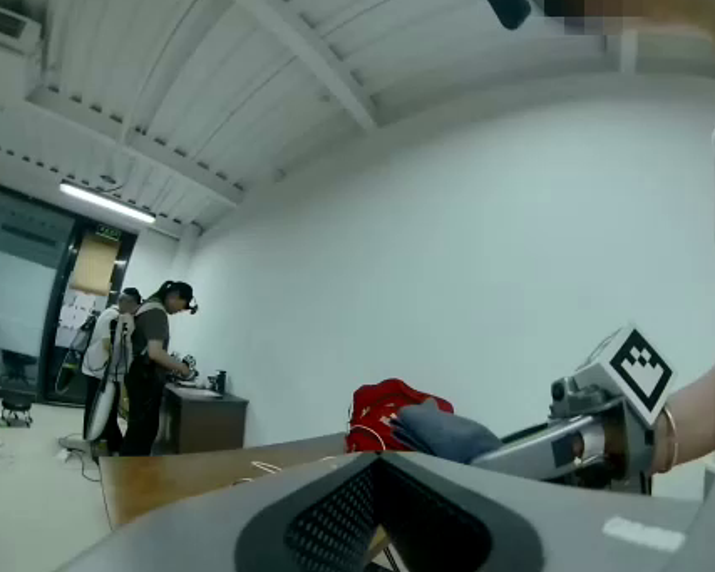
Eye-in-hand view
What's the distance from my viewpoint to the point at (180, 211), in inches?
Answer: The point at (180, 211) sits about 128.6 inches away.
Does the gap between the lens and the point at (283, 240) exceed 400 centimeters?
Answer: no
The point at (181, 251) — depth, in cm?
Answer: Depth: 339.8 centimeters.
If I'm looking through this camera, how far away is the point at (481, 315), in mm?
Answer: It's about 990 millimeters away.
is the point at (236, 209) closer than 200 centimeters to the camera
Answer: no
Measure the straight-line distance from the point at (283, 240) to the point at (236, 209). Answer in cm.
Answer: Straight line: 131.9 centimeters.
